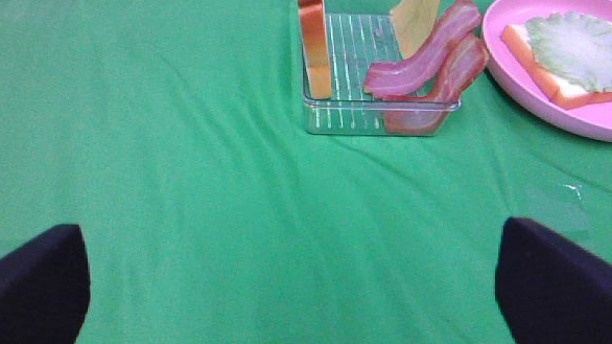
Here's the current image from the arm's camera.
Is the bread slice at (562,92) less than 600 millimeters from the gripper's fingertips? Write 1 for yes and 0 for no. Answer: 1
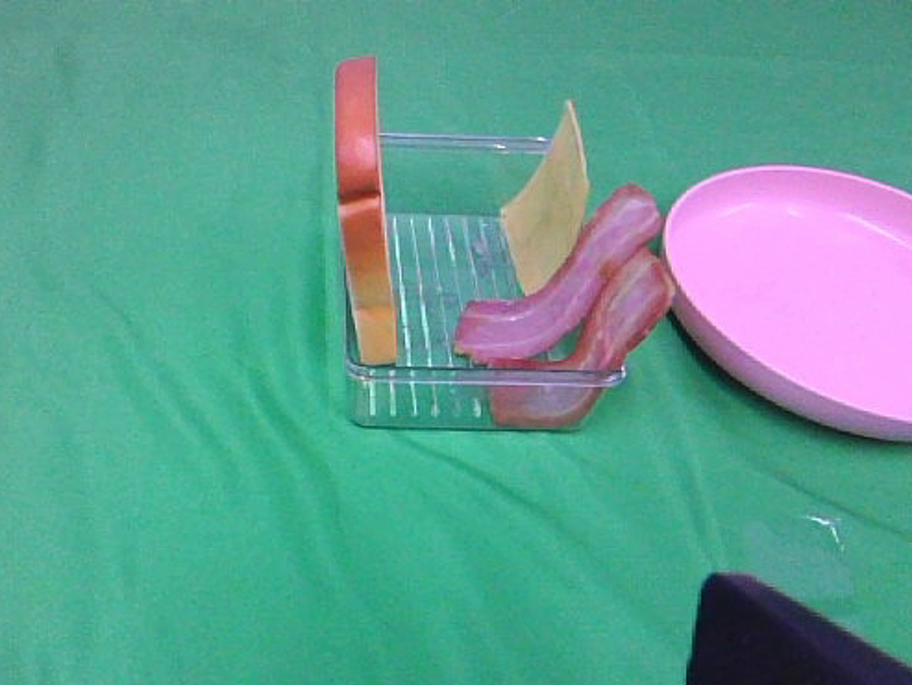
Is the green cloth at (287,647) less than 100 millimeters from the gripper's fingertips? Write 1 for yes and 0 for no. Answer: 0
